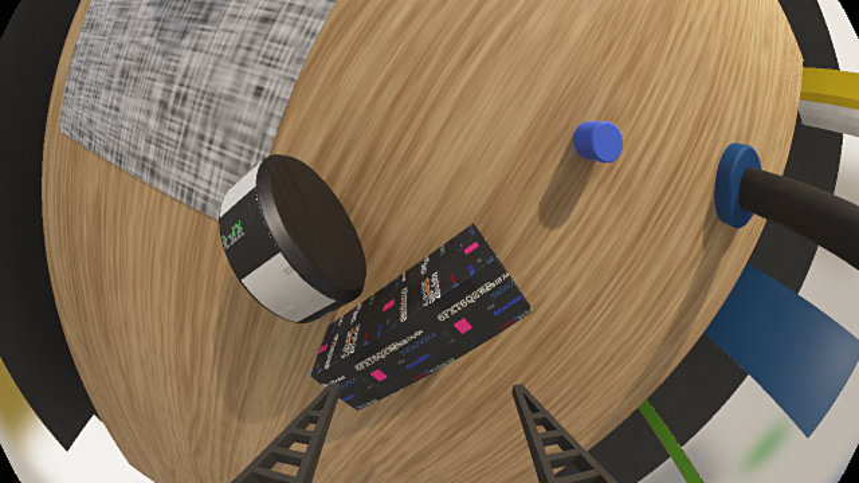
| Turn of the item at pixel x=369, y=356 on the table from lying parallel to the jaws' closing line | 37° |
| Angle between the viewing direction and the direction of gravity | 21° |
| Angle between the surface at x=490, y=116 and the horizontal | 0° |
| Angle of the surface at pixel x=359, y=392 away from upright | 90° |
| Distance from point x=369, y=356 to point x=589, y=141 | 0.182 metres |
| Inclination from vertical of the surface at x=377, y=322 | 0° |
